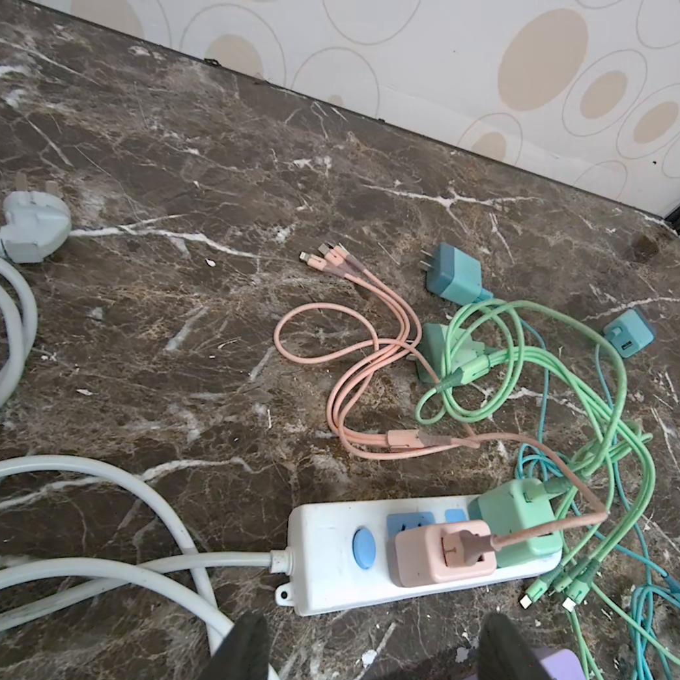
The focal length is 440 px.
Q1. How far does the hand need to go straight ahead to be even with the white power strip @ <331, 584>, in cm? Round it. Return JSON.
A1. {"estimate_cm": 10}

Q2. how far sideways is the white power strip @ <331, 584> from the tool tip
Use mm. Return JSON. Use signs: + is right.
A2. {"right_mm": -19}

